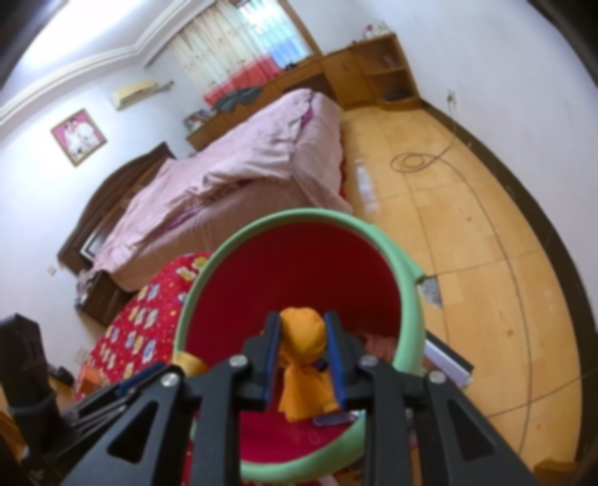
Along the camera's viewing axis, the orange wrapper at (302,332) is 116 mm out.
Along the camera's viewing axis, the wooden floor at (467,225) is 741 mm out.
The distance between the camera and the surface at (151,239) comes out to 1086 mm.
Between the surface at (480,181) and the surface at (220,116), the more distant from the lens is the surface at (220,116).
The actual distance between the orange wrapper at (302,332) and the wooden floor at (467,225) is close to 940 mm.
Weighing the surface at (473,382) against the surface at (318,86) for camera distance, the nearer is the surface at (473,382).
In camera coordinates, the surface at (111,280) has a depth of 1487 mm.
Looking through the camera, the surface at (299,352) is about 113 mm away.
